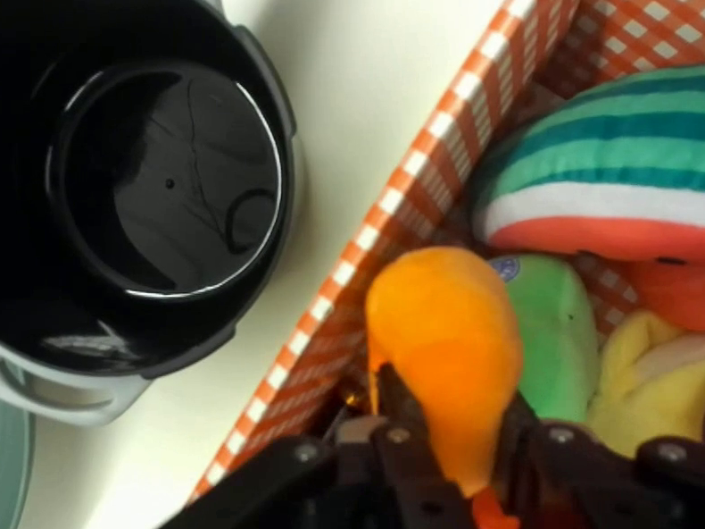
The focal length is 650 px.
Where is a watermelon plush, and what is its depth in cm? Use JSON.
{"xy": [690, 160], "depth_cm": 16.2}
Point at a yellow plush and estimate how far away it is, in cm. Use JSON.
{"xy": [647, 403], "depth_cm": 21.6}
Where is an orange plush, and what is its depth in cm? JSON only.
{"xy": [446, 313], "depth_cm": 14.9}
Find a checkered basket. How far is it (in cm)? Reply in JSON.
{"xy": [364, 230], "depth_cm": 16.3}
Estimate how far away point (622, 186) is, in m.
0.172
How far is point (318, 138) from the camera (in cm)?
25.6
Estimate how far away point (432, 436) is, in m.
0.144
